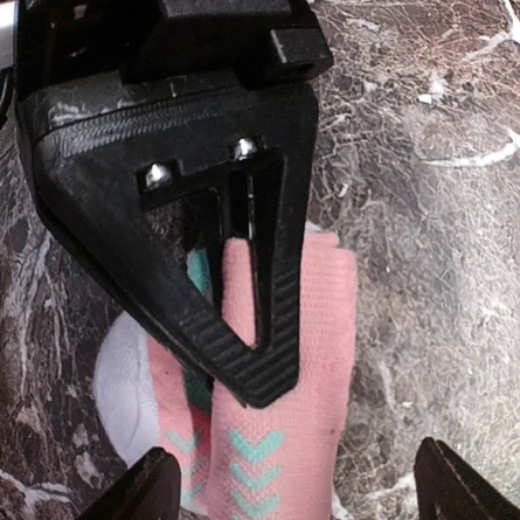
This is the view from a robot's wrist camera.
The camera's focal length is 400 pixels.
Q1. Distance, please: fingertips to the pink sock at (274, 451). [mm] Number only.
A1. 8

